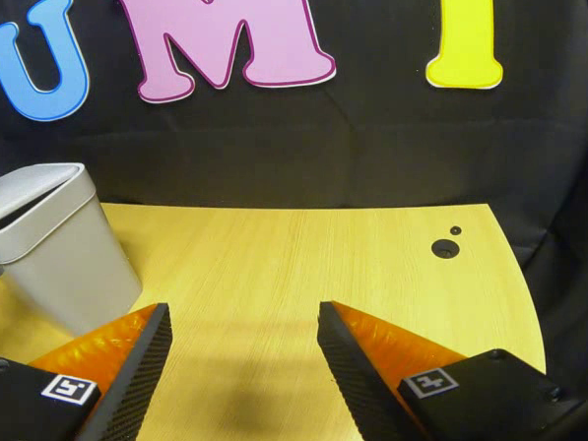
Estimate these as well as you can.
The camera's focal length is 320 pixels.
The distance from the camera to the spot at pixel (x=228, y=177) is 66.3 centimeters.
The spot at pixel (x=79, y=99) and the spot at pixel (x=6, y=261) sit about 46.7 centimeters from each other.
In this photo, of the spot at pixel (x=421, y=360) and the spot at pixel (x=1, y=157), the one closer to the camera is the spot at pixel (x=421, y=360).
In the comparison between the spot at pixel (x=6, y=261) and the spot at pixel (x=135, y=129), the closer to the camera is the spot at pixel (x=6, y=261).
